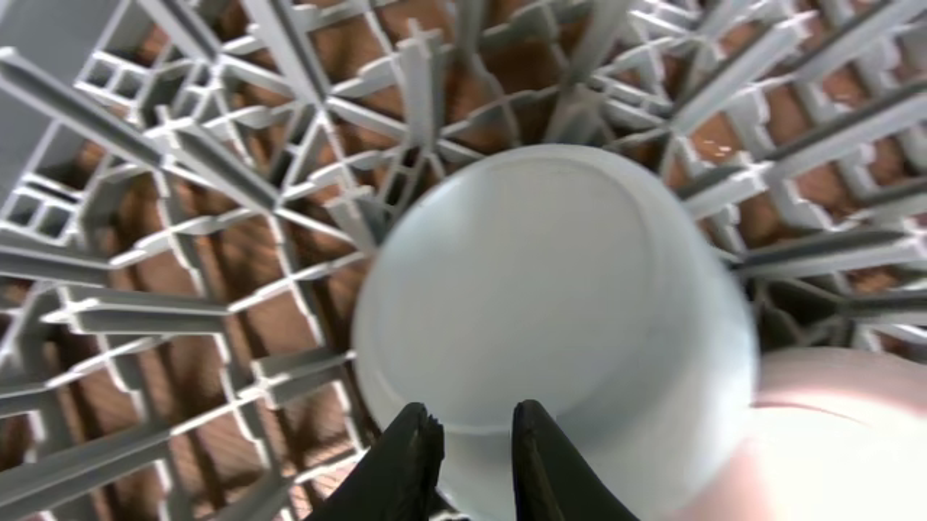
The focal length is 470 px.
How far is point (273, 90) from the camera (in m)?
0.220
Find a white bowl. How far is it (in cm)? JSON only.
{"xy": [552, 295], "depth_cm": 11.9}
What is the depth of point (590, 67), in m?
0.196
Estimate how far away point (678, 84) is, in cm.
22.9
